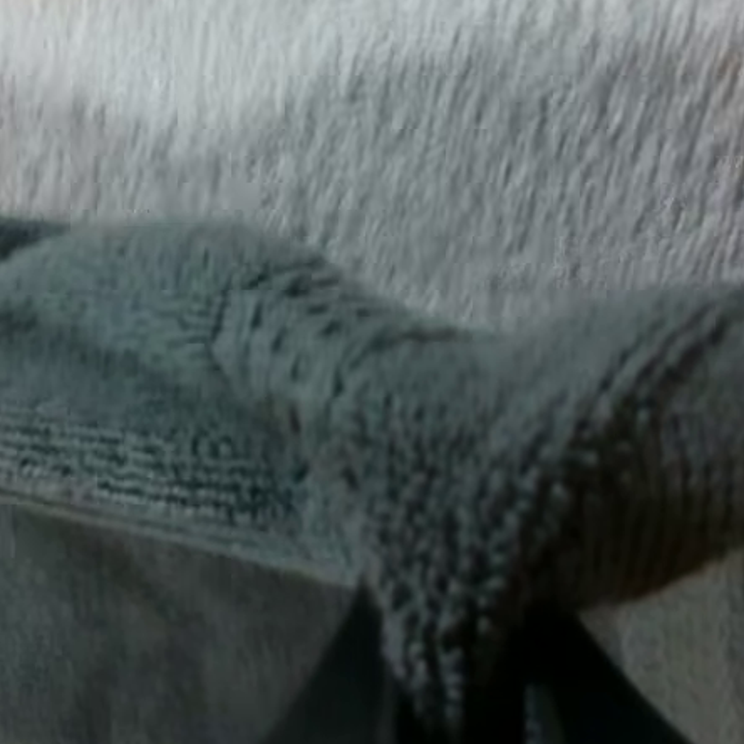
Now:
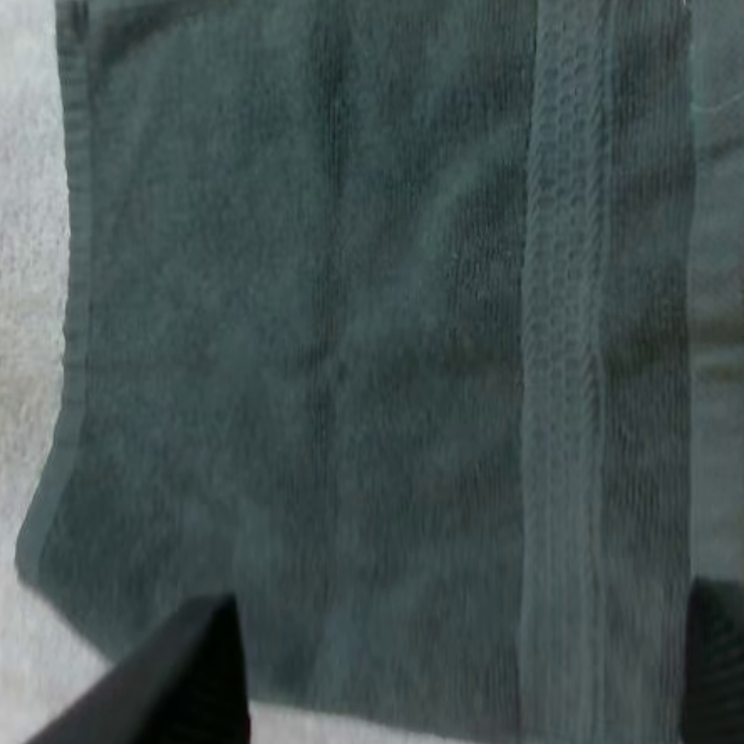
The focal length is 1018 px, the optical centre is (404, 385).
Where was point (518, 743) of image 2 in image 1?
out of view
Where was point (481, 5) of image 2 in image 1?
out of view
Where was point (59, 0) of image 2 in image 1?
out of view
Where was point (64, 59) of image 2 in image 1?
out of view
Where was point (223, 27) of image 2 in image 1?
out of view
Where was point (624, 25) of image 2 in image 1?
out of view
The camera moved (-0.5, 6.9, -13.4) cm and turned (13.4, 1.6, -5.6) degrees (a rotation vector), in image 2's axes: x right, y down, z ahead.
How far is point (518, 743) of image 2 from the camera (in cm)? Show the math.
Same point in image 1: out of view, so can't triangulate
Estimated depth ≈ 36.6 cm
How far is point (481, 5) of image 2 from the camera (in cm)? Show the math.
Same point in image 1: out of view, so can't triangulate
Estimated depth ≈ 36.9 cm
